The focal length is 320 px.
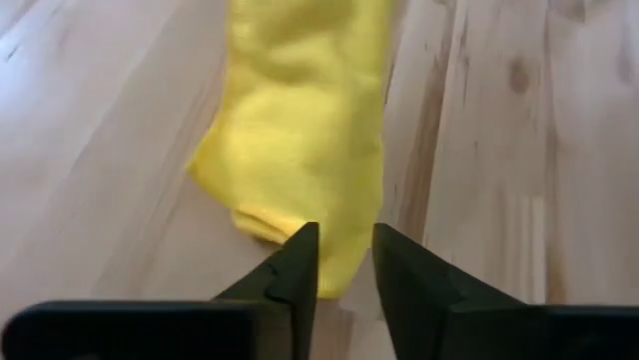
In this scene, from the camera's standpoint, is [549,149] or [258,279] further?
[549,149]

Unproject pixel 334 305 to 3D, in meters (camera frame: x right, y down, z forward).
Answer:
(0.008, 0.075, 0.200)

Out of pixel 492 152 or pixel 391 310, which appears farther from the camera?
pixel 492 152

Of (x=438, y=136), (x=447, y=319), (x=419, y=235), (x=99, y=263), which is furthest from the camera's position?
(x=438, y=136)

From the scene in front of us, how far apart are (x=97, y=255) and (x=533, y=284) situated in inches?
11.15

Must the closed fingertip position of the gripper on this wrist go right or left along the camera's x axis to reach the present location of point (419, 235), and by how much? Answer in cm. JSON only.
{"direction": "right", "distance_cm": 5.8}

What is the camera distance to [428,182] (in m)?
0.238

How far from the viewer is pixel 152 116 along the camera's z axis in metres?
0.220

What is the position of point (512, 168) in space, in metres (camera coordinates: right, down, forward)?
(0.151, -0.012, 0.254)

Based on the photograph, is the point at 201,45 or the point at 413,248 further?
the point at 201,45

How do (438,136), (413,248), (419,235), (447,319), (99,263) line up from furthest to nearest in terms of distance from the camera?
1. (438,136)
2. (419,235)
3. (99,263)
4. (413,248)
5. (447,319)

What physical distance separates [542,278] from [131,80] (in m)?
0.323

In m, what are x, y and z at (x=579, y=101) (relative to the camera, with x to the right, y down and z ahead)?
(0.236, -0.075, 0.292)

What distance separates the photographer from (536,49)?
307 mm

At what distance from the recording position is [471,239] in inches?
8.98

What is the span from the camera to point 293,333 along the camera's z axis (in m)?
0.063

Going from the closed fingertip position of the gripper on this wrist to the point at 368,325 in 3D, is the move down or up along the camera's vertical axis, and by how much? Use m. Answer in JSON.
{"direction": "down", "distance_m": 0.068}

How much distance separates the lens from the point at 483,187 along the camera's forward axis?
24.4cm

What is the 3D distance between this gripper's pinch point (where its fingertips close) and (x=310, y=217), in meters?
0.034

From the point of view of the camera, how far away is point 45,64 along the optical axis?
219 mm

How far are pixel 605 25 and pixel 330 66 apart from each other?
36.5 cm

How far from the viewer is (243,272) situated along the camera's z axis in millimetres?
198

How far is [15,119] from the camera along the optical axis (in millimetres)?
203

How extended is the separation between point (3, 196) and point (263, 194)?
0.544 feet

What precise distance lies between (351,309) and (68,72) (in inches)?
9.76

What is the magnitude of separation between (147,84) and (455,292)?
0.788 ft

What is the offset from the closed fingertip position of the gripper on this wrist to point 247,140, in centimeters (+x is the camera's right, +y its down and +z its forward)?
(-4.6, -3.9, 4.5)
